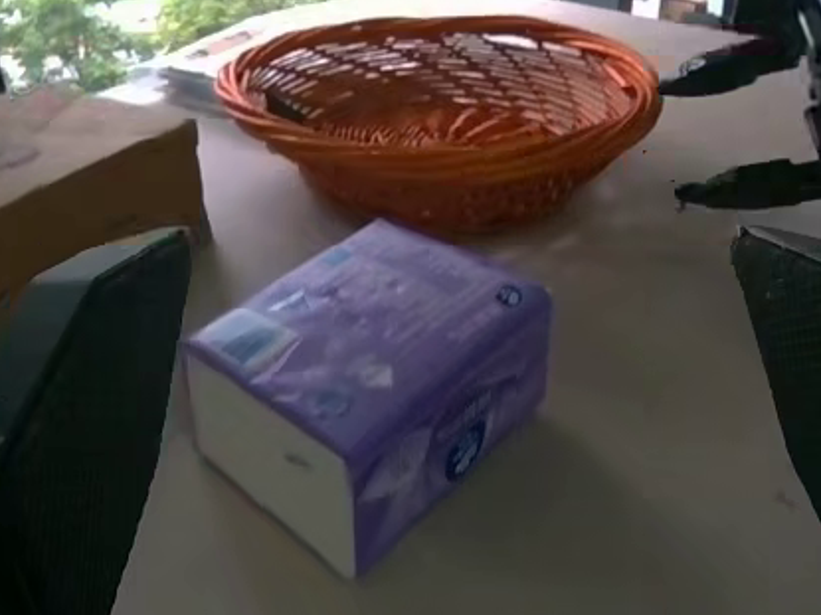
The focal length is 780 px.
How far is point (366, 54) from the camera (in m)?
0.586
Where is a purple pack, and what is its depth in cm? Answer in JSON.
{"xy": [370, 376], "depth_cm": 25.5}
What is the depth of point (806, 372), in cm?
8.5
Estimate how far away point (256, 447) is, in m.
0.268
